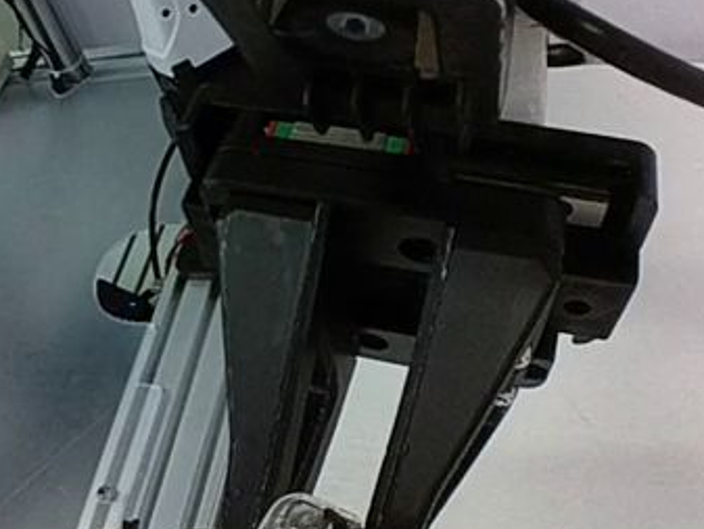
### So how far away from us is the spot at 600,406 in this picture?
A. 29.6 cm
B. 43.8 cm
B

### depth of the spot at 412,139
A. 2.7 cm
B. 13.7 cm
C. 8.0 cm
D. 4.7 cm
B

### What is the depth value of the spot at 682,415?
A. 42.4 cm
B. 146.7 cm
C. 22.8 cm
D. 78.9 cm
A

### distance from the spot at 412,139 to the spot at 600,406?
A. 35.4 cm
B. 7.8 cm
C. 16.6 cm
A

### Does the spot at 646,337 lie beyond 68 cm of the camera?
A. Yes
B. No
B

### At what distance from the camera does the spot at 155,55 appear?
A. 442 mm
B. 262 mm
A

